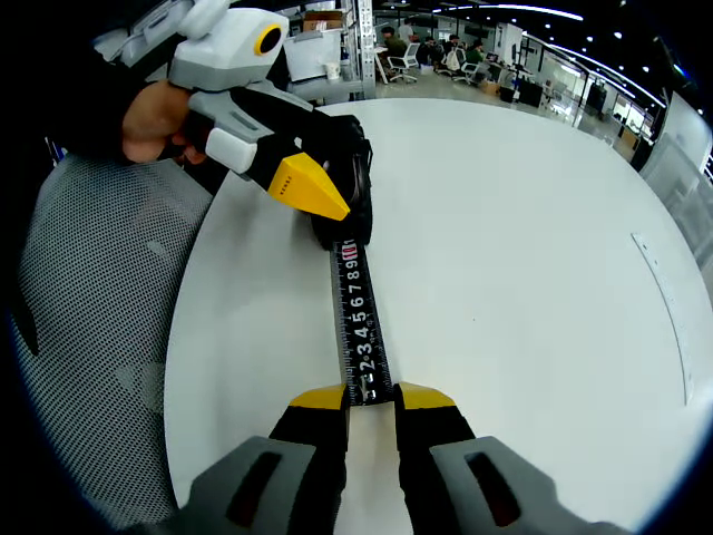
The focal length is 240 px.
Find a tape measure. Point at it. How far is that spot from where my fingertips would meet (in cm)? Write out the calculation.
Where the fingertips would meet: at (371, 381), depth ≈ 12.5 cm
Tape measure: at (364, 365), depth ≈ 11.5 cm
Forward = object depth - fingertip depth = 11.5 - 12.5 = -1.0 cm
Right of the fingertips ≈ -0.4 cm
Down from the fingertips ≈ -1.5 cm
Distance = √(forward² + right² + down²) = √((-1.0)² + (-0.4)² + (-1.5)²) = 1.8 cm
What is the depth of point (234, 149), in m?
0.107
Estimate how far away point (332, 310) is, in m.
0.155
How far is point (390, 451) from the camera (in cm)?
10.3
